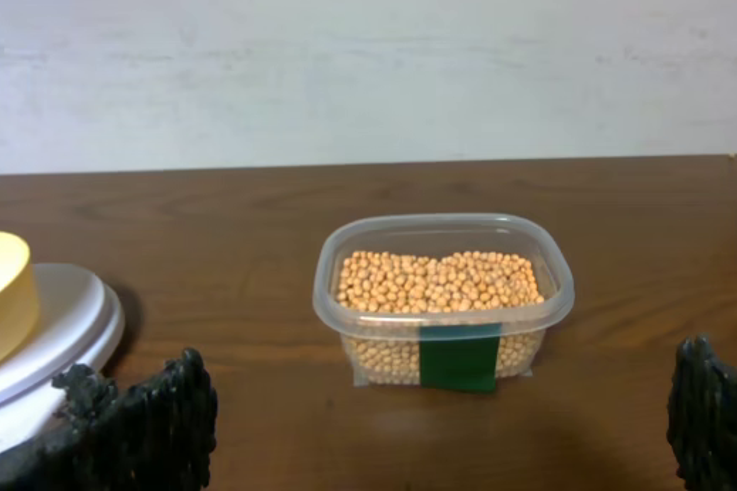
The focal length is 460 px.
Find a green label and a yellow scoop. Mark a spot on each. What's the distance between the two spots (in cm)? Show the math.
Green label: at (456, 361), depth ≈ 27.6 cm
Yellow scoop: at (7, 280), depth ≈ 26.2 cm
Offset in the image plane ≈ 26.3 cm
Depth offset = 27.6 - 26.2 = 1.4 cm
Straight-line distance = √(offset in the image plane² + depth offset²) = √(26.3² + 1.4²) = 26.3 cm
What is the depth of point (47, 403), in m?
0.264
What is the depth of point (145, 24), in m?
0.507
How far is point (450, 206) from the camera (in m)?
0.514
